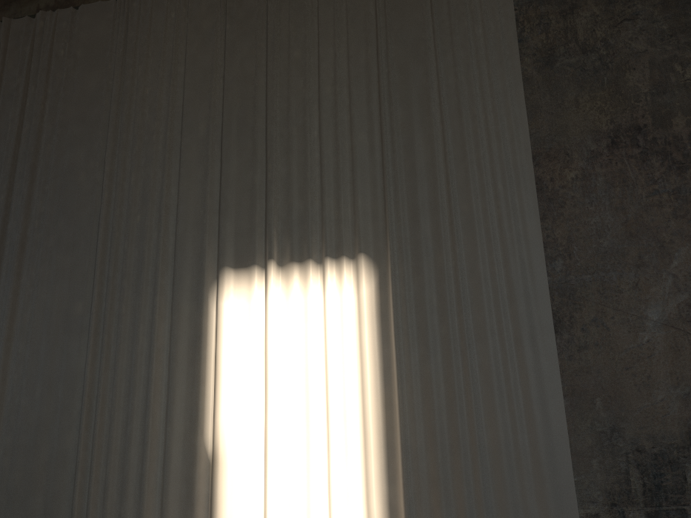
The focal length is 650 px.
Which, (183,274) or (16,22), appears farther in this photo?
(16,22)

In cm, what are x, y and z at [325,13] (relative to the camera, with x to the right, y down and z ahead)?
(-25, -306, 872)

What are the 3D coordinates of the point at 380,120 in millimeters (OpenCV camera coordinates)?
(406, -1597, 7933)

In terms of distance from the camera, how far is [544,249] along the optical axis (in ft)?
23.2

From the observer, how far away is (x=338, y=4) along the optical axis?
8.76 meters

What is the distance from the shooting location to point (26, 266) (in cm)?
806

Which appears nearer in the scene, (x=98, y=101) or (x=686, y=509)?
(x=686, y=509)

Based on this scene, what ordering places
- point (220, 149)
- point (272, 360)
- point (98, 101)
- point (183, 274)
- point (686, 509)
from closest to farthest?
point (686, 509), point (272, 360), point (183, 274), point (220, 149), point (98, 101)

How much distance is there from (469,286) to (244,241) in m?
2.62

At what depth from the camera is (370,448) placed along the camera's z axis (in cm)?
632

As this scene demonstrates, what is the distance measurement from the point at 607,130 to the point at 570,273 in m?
1.76

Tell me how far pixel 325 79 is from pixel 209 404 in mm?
4161

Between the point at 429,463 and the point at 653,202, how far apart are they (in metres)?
3.65

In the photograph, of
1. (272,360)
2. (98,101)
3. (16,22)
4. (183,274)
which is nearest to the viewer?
(272,360)

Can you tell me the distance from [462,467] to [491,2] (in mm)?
5548

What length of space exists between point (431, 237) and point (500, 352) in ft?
4.91

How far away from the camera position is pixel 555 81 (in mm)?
7898

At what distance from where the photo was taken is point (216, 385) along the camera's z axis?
6.90 metres

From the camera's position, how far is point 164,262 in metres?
7.69

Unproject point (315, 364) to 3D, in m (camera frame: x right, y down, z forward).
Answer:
(-0.32, 1.12, 6.84)

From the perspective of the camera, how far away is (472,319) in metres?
6.77

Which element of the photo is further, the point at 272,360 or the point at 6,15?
the point at 6,15

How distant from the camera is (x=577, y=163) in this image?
742 cm
